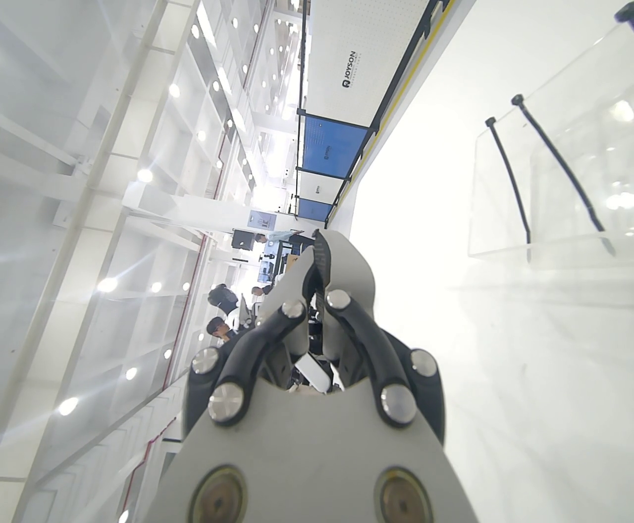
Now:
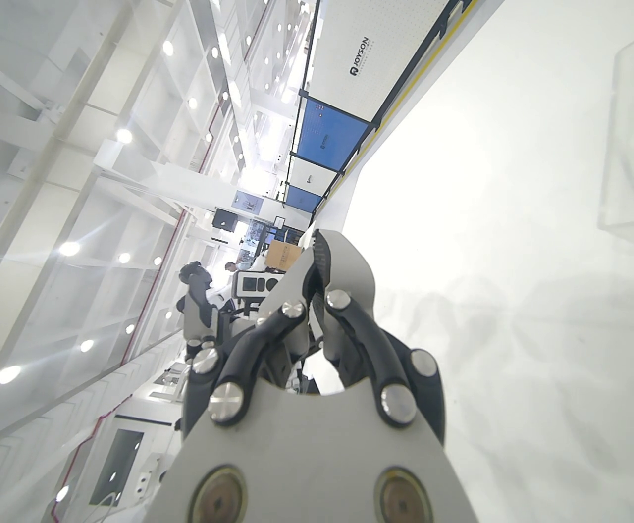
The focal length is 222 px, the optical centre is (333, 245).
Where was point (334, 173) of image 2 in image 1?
[340, 180]
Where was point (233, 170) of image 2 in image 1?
[245, 190]
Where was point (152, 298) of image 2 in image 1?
[185, 321]
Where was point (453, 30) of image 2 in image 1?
[437, 28]
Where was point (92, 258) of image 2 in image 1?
[129, 290]
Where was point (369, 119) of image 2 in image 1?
[368, 124]
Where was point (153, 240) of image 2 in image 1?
[180, 268]
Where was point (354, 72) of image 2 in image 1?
[347, 84]
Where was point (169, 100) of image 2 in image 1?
[181, 137]
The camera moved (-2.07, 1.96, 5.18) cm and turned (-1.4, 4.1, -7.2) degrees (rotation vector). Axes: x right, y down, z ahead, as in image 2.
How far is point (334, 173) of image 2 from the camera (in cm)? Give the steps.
In image 1: (340, 180)
Lens distortion: small
Corrected for the turn = (340, 180) rotated by (1.4, -4.1, 7.2) degrees = (333, 175)
Shift in y = 175 - 173 = 2 px, too small to triangulate
Depth by eye ≈ 377.4 cm
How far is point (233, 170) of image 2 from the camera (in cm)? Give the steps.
In image 1: (245, 190)
Lens distortion: small
Corrected for the turn = (245, 190) rotated by (1.4, -4.1, 7.2) degrees = (234, 170)
Shift in x = 234 - 233 = 1 px, too small to triangulate
Depth by eye ≈ 508.5 cm
